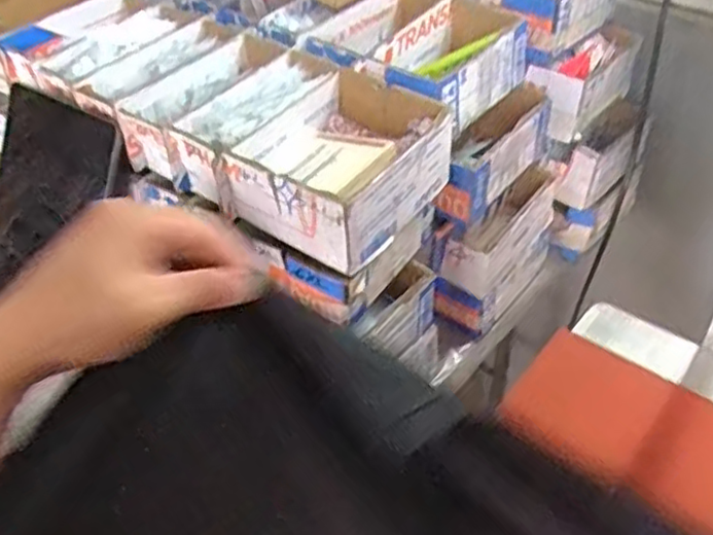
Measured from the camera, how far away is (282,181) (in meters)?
0.569

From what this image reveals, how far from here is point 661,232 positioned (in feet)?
3.233

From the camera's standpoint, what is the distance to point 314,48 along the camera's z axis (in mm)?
733

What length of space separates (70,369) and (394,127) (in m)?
0.432

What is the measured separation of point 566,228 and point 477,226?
143 mm

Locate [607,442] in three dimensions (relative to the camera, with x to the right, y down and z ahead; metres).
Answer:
(0.215, 0.150, 0.607)

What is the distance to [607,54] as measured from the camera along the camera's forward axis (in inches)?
32.44

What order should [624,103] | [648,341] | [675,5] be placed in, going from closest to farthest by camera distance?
1. [648,341]
2. [675,5]
3. [624,103]

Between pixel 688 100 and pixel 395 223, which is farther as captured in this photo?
pixel 688 100

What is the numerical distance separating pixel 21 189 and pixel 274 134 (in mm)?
430

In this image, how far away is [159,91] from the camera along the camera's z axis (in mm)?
692

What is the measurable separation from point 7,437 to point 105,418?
0.155 ft

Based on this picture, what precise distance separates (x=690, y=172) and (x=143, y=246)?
791 mm

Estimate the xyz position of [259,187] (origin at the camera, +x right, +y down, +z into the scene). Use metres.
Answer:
(-0.081, -0.067, 0.592)

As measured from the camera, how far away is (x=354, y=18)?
0.764 meters

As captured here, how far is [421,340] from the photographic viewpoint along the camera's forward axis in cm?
76.0

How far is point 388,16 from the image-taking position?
81.0 centimetres

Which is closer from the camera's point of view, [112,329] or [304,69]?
[112,329]

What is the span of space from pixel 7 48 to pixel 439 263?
1.707 ft

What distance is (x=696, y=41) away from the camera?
0.846m

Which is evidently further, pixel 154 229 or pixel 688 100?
pixel 688 100

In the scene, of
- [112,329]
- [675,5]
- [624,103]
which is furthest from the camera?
[624,103]

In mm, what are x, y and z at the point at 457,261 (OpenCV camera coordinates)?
(110, -6, 772)
